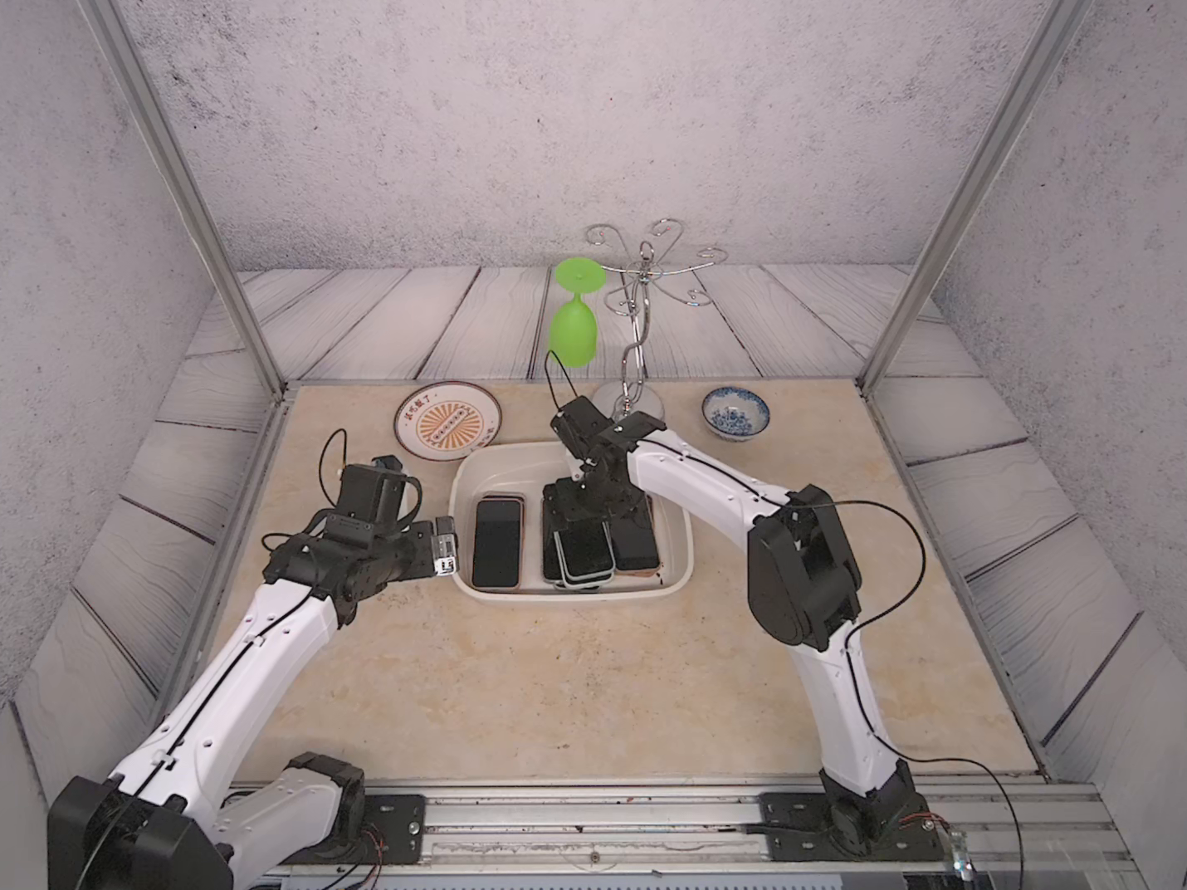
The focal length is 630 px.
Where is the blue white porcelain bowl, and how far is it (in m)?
(734, 413), 1.168 m
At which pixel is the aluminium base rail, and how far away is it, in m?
(645, 828), 0.761 m
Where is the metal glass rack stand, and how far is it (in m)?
(625, 393), 1.160 m
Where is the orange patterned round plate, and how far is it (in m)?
(444, 421), 1.176 m
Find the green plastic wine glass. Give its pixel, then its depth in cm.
(572, 342), 99.7 cm
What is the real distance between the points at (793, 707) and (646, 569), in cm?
26.7
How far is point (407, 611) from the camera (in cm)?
93.8
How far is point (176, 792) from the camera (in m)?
0.40
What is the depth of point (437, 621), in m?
0.92
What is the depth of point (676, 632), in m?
0.91
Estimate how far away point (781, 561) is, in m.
0.55
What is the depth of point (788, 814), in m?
0.75
